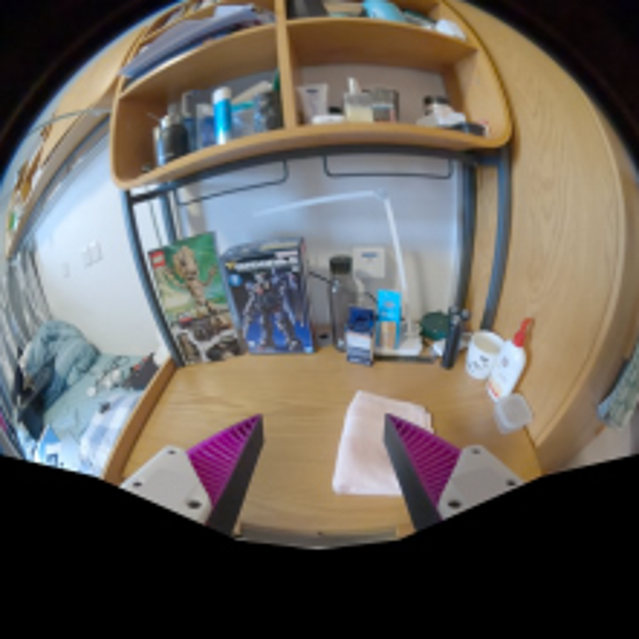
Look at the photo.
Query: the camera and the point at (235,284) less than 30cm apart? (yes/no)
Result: no
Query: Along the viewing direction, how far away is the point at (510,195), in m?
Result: The camera is 0.381m from the point at (510,195).
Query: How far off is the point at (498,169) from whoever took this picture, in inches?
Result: I'd estimate 14.4in.
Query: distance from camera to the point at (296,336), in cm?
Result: That's 67.3cm.
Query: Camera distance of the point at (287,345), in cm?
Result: It's roughly 69.1cm from the lens.
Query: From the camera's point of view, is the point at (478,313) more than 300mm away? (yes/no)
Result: yes
